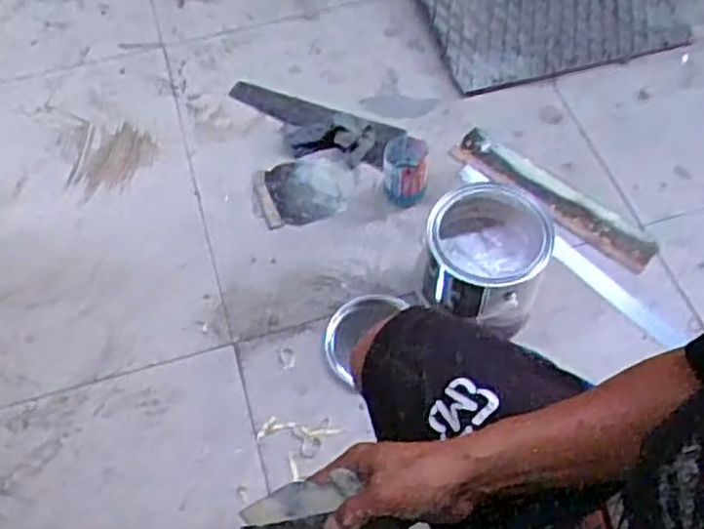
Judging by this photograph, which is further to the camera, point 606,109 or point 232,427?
point 606,109

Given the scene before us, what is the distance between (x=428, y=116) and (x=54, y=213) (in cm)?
57.3

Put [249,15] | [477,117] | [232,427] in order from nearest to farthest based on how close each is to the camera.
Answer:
[232,427]
[477,117]
[249,15]

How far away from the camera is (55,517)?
875mm

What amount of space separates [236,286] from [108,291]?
172 mm

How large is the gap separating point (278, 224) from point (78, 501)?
442mm

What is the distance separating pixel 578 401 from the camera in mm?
531

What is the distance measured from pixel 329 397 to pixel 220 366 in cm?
14.6

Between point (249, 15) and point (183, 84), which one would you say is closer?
point (183, 84)

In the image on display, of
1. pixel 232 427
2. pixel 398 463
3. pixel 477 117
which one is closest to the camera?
pixel 398 463

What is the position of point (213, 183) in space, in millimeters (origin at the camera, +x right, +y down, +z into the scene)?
(-201, -117, 1093)

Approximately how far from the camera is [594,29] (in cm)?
125.8

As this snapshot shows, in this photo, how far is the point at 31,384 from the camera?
3.124 feet

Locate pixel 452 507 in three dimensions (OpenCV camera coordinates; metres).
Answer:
(0.070, 0.169, 0.525)

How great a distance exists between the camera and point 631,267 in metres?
1.017

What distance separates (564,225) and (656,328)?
189 millimetres

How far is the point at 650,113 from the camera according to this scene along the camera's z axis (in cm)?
115.3

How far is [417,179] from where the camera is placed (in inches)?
40.53

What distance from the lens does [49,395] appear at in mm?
947

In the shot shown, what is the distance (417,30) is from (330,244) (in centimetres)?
43.3

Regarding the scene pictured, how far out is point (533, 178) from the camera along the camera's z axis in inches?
43.35

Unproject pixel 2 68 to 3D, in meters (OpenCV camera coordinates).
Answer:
(-0.585, -0.327, 1.262)

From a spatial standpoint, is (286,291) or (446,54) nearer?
(286,291)
